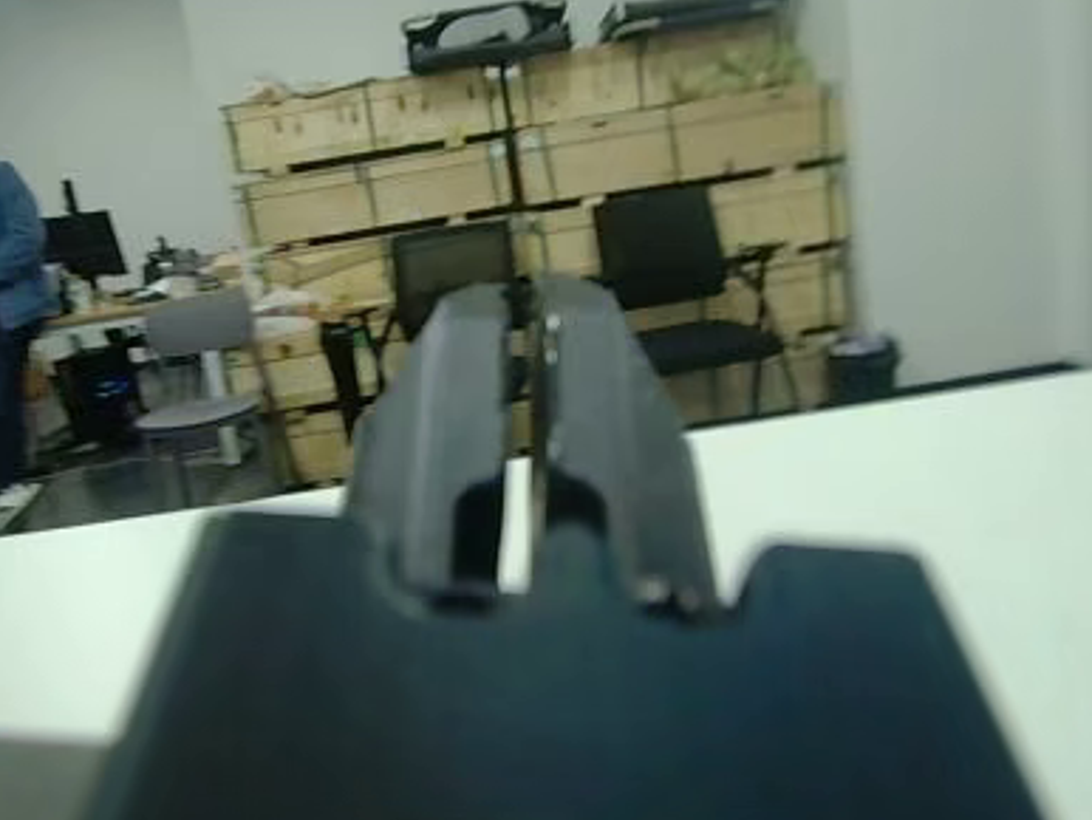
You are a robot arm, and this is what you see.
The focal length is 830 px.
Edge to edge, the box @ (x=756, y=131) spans 0.25 metres.
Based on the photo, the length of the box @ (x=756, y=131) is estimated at 0.48 metres.
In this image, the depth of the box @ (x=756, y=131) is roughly 2.91 metres.
